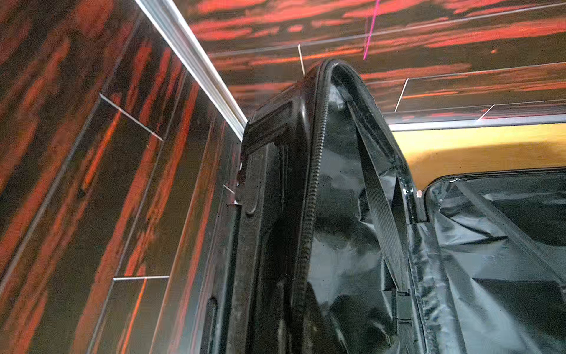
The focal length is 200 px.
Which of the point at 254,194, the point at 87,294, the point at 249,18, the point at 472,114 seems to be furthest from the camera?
the point at 472,114

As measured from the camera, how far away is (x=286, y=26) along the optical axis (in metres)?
0.356

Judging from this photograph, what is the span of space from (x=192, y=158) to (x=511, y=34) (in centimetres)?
63.4

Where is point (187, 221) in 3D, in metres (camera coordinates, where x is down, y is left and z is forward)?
(0.094, 0.218, 0.438)

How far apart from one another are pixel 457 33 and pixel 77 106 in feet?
1.932

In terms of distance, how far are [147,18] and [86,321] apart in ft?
1.472

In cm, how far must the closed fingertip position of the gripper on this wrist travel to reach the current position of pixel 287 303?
2.7

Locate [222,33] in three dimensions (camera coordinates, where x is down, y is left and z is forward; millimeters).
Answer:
(-259, 122, 382)

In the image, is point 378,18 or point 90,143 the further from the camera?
point 378,18

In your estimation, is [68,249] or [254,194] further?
[68,249]

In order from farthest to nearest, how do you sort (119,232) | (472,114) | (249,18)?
(472,114), (249,18), (119,232)

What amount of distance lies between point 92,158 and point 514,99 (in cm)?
82.5

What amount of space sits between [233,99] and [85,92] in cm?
32.0

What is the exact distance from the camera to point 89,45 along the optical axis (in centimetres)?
26.8

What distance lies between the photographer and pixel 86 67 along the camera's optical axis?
10.47 inches

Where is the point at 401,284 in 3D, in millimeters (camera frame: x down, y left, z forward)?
(123, -142, 241)

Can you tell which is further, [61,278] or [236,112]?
[236,112]

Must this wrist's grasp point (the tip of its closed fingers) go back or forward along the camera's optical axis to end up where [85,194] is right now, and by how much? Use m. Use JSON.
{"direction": "forward", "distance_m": 0.171}

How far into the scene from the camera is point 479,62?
0.381 m

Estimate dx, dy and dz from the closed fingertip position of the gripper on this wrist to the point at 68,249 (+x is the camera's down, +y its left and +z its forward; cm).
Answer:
(3.5, 27.3, 15.3)

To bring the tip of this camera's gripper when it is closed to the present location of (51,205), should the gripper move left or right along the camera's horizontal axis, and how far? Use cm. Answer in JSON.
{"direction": "left", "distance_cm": 27.8}

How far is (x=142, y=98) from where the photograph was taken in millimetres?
340

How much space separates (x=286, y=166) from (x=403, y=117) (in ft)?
1.876

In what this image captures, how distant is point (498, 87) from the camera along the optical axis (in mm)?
425

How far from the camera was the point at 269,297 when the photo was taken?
0.078m

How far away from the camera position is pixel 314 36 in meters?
0.367

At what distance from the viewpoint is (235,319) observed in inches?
3.17
